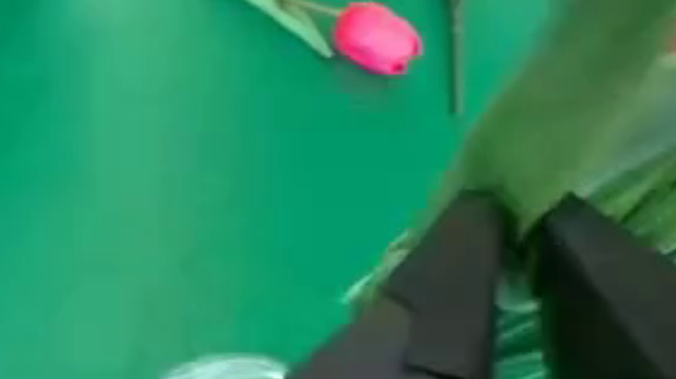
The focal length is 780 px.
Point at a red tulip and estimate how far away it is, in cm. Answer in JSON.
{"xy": [375, 34], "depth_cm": 43.4}
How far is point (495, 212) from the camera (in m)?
0.10
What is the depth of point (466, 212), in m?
0.09
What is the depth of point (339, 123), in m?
0.42
